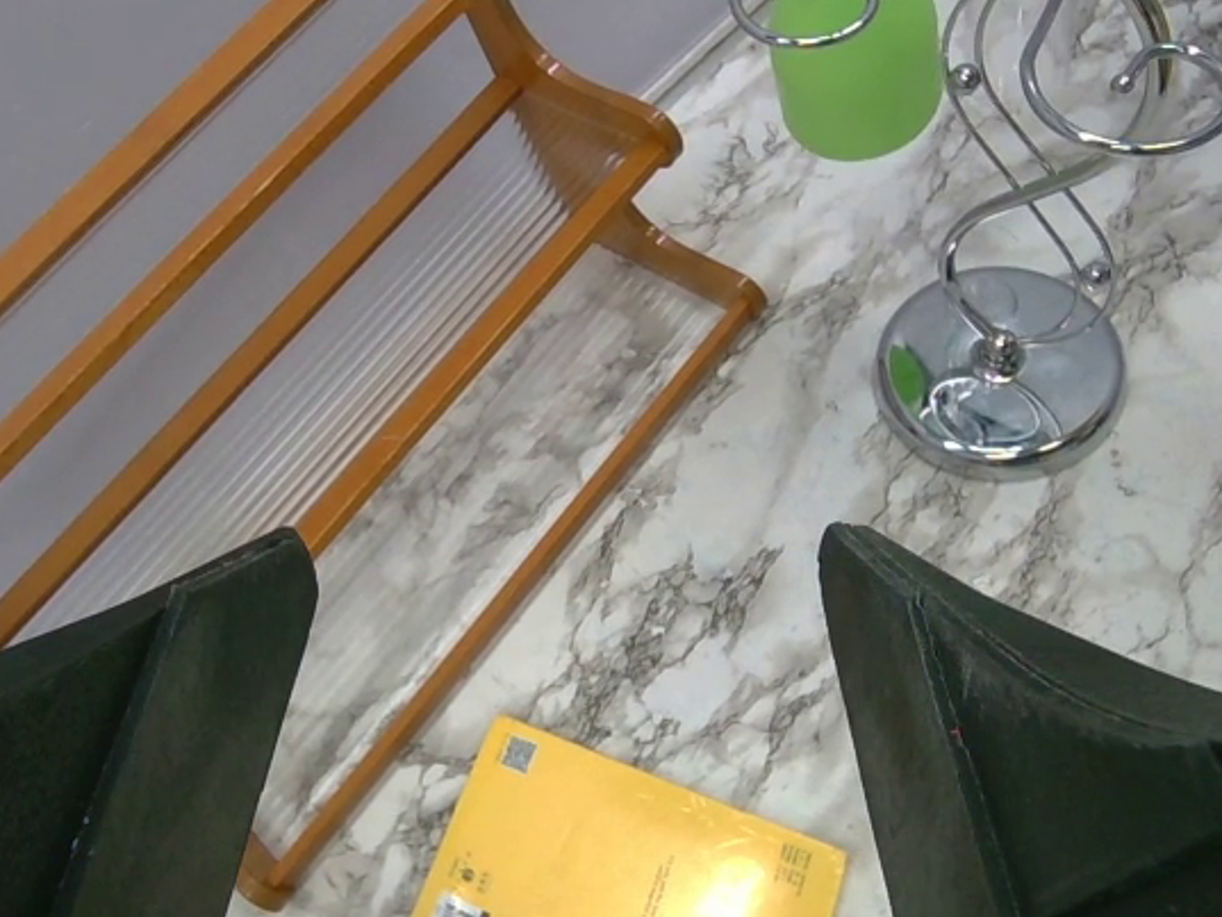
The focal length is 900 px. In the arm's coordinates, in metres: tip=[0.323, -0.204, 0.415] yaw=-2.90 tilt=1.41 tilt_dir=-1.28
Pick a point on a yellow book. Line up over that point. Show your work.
Yellow book: at (579, 861)
Where the gripper would land: (788, 826)
Error right in the picture: about -0.115 m
Error up in the picture: about -0.015 m
Picture right, in the arm's axes = (cos(yaw), sin(yaw)) = (cos(-2.90), sin(-2.90)) = (-0.971, -0.239)
Picture up, in the arm's axes = (-sin(yaw), cos(yaw)) = (0.239, -0.971)
Move = error right * picture right + error up * picture up = -0.115 * (-0.971, -0.239) + (-0.015) * (0.239, -0.971) = (0.108, 0.042) m
Goal = tip + move = (0.323, -0.204) + (0.108, 0.042) = (0.431, -0.162) m
Length of the move = sqrt(0.108^2 + 0.042^2) = 0.116 m
Lined up before moving (within 0.02 m)? 0.116 >= 0.02, so no
